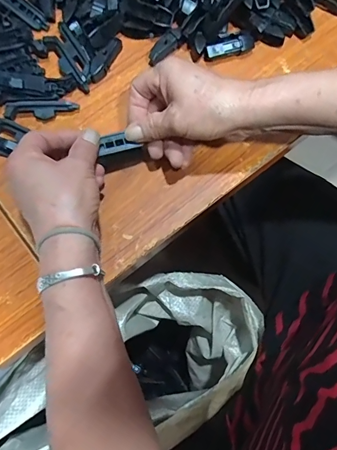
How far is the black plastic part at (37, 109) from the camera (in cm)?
39.1
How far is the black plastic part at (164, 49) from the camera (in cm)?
40.9
